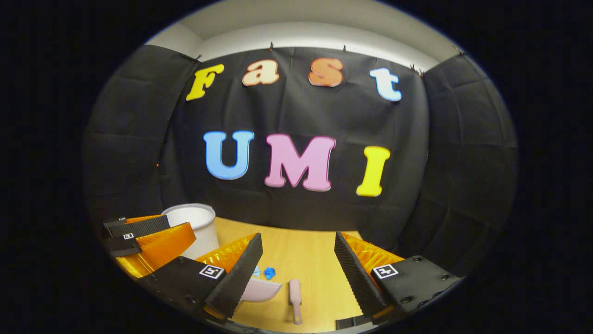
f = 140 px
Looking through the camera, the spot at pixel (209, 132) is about 0.665 metres away.
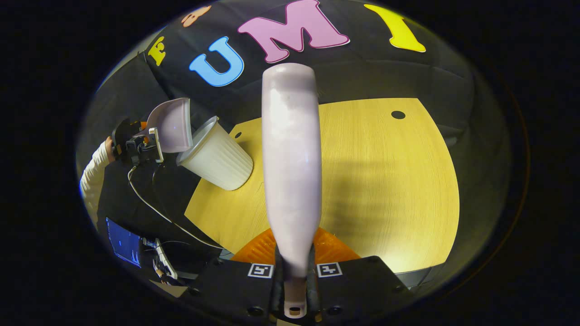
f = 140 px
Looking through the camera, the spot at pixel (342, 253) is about 0.085 metres away.
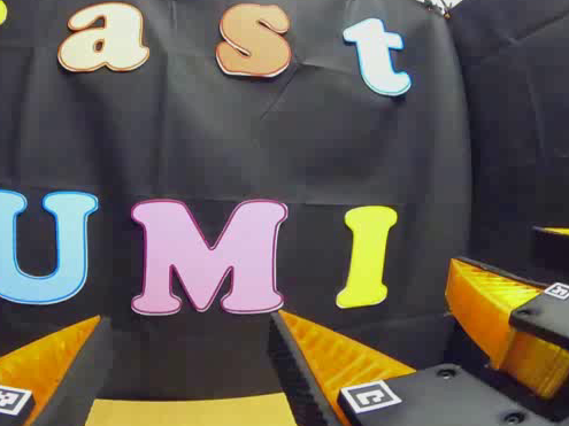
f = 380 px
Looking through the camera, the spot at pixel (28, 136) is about 0.630 metres away.
